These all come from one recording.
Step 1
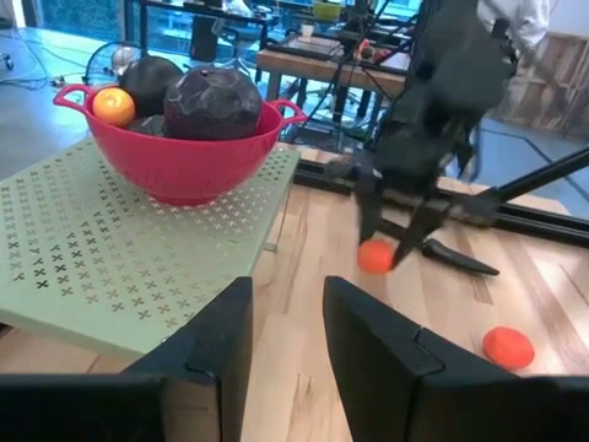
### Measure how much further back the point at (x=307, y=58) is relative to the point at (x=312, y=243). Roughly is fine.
136 centimetres

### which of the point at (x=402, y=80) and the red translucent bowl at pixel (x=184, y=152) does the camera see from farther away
The point at (x=402, y=80)

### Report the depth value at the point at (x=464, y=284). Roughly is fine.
53 centimetres

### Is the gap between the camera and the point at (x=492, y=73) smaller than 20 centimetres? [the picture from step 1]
No

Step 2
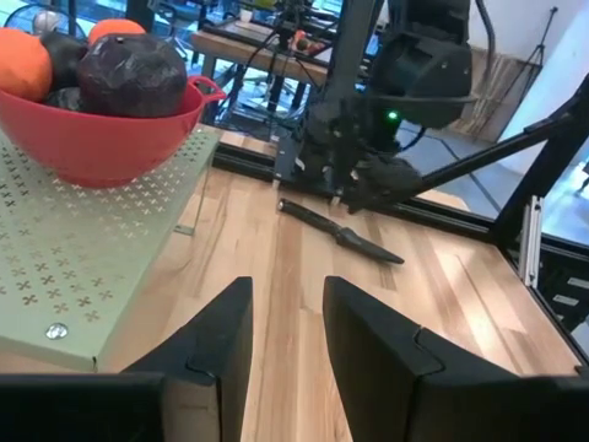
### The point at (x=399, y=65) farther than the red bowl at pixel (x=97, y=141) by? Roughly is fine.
18 centimetres

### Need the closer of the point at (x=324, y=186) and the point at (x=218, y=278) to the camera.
The point at (x=218, y=278)

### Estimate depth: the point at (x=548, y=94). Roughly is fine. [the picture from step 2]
417 centimetres

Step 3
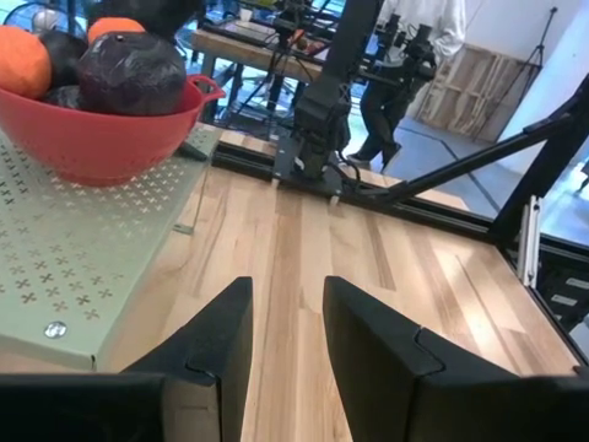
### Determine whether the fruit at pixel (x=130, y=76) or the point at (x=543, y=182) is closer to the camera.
The fruit at pixel (x=130, y=76)

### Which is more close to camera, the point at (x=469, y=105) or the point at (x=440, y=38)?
The point at (x=440, y=38)

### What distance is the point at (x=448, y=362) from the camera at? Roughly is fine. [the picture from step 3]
6 centimetres

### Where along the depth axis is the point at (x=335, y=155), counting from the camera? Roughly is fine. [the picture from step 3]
76 centimetres

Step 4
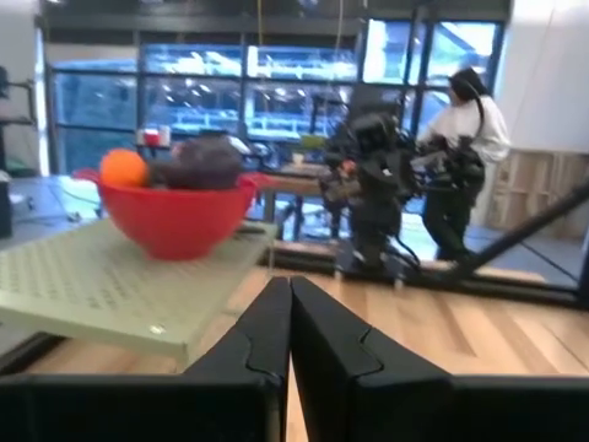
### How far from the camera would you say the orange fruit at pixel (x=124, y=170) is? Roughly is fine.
34 centimetres

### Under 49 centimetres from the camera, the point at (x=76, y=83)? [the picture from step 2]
Yes

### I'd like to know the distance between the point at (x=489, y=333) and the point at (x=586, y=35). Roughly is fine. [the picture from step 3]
452 centimetres

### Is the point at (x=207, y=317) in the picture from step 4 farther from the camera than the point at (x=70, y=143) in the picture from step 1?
No

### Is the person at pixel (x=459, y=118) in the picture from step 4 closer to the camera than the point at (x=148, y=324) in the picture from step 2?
No

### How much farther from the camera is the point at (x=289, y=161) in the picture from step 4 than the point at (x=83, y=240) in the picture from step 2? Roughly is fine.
251 centimetres

